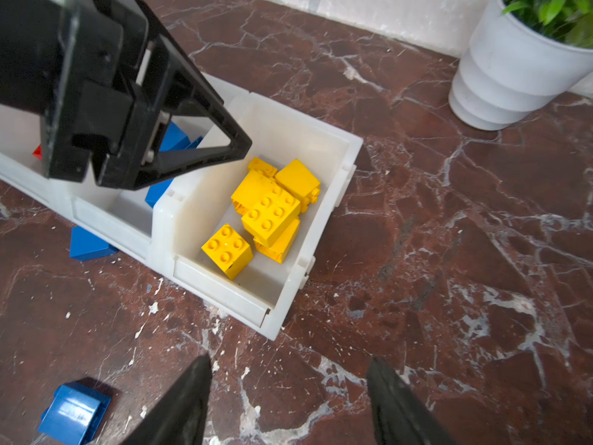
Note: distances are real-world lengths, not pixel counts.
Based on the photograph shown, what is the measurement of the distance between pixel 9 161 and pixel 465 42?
2.096 feet

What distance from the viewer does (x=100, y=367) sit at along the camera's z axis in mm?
223

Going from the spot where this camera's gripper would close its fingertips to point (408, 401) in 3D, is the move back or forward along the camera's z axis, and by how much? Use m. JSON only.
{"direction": "back", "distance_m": 0.024}

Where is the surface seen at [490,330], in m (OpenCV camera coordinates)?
(0.191, 0.099, 0.256)

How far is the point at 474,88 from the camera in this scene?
0.313 metres

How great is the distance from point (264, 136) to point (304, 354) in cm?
21.6

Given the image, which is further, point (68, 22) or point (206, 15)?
point (206, 15)

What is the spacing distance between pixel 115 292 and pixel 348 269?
241mm

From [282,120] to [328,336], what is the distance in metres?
0.203

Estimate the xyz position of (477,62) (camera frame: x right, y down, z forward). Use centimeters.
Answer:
(20.6, -17.0, 29.7)

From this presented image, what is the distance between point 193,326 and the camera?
0.240 meters

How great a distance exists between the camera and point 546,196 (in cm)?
31.8

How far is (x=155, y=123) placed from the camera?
10.9 cm

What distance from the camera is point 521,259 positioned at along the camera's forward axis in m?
0.286

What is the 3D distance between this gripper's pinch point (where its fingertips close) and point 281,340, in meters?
0.157

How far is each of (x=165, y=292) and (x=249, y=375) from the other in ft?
0.374

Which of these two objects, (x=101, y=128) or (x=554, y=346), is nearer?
(x=101, y=128)

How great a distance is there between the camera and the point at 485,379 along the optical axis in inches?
9.42

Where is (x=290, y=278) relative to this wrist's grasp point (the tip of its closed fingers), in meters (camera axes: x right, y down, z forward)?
(0.000, -0.012, 0.092)

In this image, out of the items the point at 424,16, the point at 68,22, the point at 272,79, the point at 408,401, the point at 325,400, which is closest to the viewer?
the point at 408,401

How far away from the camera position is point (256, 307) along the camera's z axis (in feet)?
0.688

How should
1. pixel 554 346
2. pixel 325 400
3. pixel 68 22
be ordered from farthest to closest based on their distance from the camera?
pixel 554 346 > pixel 325 400 > pixel 68 22

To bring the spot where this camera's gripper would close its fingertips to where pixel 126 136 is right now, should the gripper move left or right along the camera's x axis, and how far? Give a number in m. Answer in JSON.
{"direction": "left", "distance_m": 0.069}

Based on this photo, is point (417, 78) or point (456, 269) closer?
point (456, 269)

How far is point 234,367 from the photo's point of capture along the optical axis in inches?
9.05

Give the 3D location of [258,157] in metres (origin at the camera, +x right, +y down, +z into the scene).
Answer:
(-0.049, -0.075, 0.309)

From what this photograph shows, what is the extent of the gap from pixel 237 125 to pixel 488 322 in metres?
0.292
